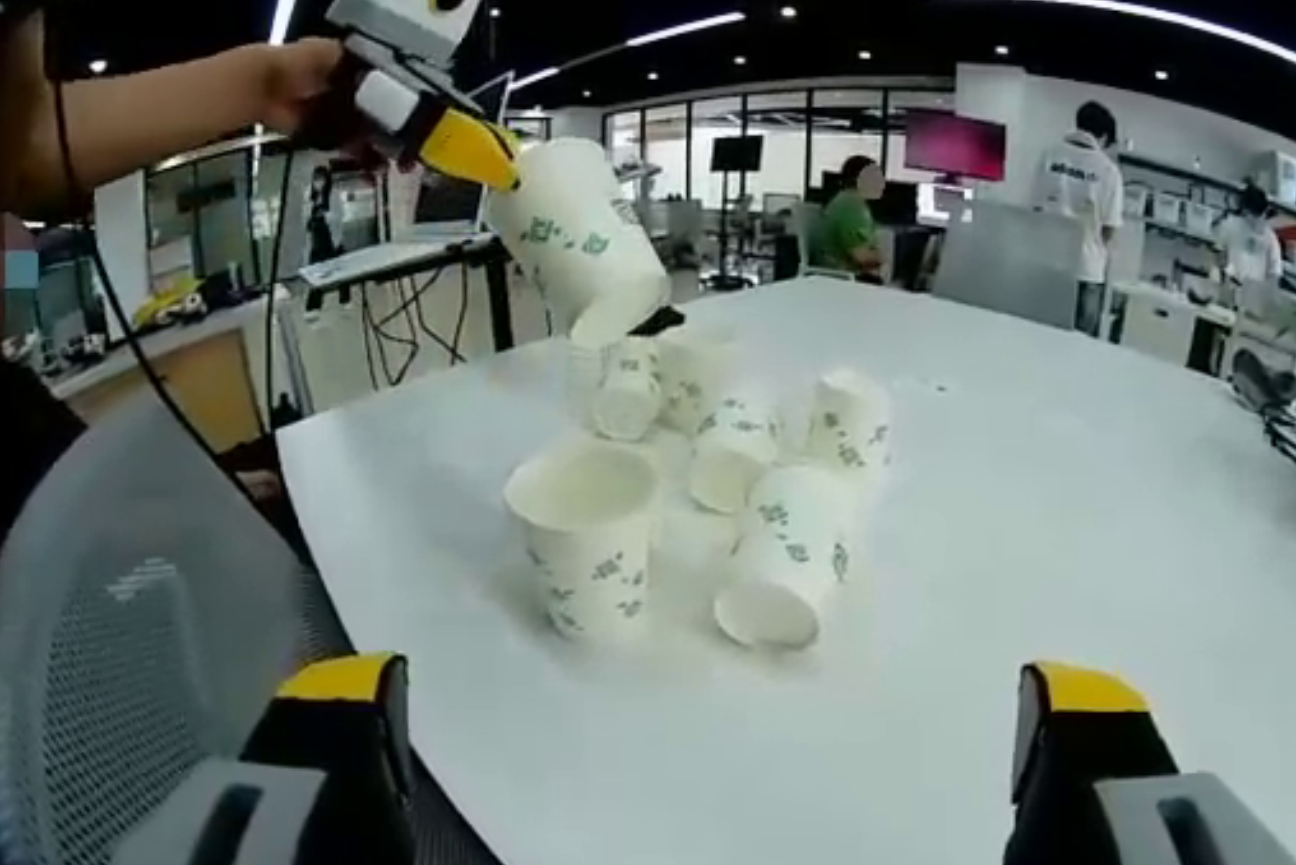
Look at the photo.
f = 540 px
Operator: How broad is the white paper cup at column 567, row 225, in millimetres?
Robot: 56
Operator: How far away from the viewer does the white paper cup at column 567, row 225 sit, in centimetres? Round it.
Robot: 22
